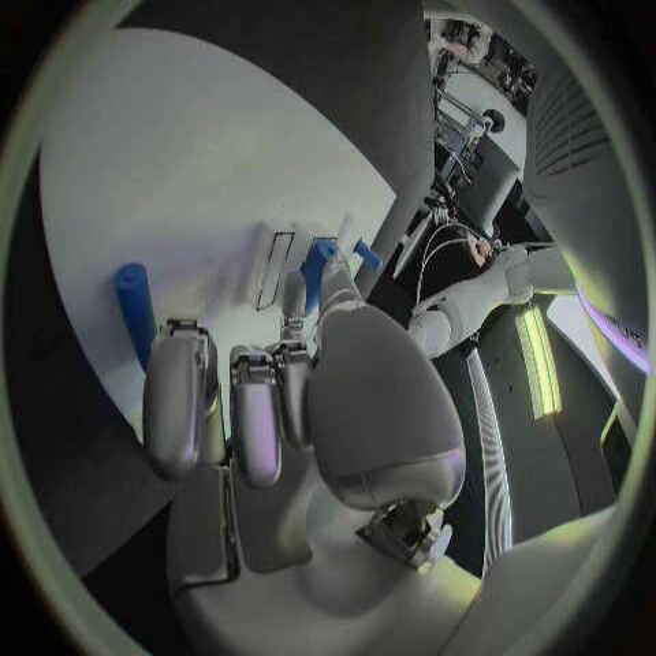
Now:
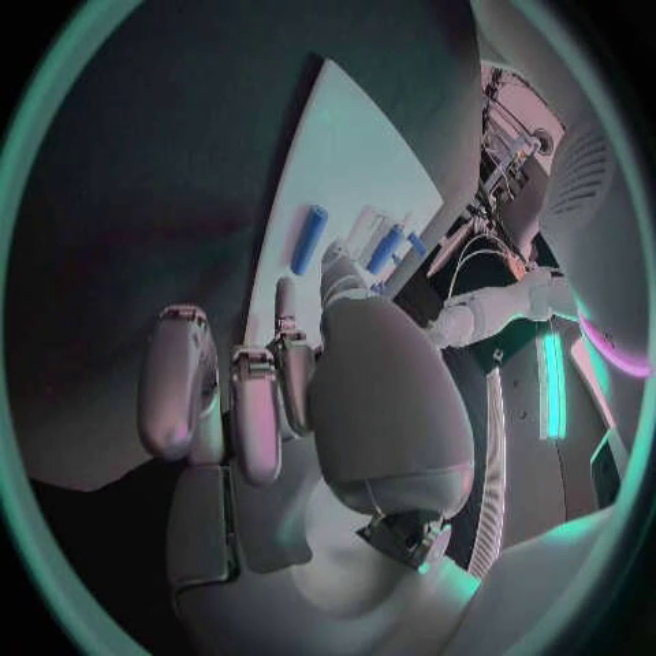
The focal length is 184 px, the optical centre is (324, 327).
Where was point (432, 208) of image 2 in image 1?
[385, 208]
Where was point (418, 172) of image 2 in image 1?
[348, 154]
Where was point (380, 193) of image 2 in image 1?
[280, 196]
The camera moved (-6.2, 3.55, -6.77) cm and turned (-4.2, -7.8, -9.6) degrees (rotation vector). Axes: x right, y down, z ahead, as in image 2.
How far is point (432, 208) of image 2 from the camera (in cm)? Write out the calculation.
In image 1: (385, 208)
Lens distortion: too large to triangulate
Depth by eye ≈ 30.1 cm
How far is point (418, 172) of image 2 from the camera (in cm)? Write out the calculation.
In image 1: (348, 154)
Lens distortion: too large to triangulate
Depth by eye ≈ 18.5 cm
